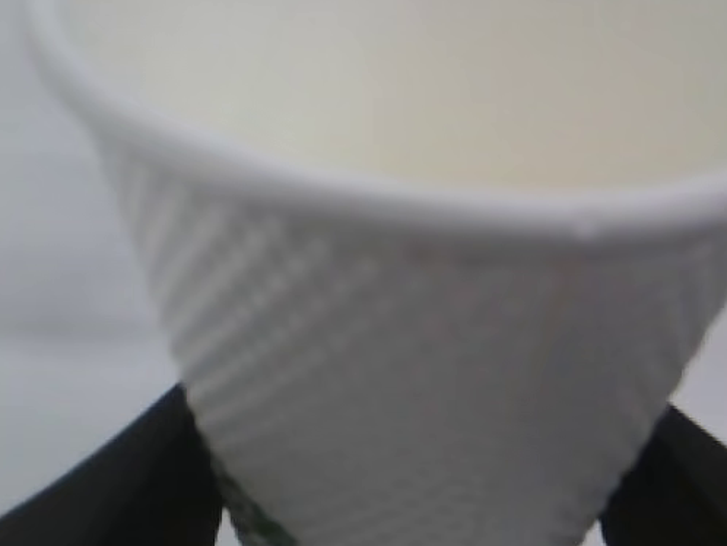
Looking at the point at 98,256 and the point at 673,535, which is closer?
the point at 673,535

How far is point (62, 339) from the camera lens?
1.020ft

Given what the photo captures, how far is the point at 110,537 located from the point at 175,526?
0.021m

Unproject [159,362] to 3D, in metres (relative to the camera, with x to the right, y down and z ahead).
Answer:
(-0.083, 0.037, 0.303)

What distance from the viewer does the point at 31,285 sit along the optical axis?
33.5 centimetres

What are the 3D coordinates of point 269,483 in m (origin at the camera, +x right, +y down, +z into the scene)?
(-0.010, 0.023, 0.082)

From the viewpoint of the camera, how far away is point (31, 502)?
8.4cm

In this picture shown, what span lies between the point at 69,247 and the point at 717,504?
332 millimetres

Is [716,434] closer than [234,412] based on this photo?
No

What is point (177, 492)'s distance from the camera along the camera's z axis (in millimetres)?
99

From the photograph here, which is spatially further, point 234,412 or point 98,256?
point 98,256

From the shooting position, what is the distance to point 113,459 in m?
0.093

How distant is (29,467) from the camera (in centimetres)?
26.5

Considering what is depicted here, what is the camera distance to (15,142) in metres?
0.421

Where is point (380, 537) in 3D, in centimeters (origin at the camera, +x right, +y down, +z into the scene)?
(0.2, 2.9, 8.1)

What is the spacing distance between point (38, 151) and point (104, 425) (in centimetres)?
20.5

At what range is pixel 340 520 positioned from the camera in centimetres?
8.0

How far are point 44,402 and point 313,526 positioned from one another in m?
0.236

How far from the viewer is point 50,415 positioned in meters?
0.283
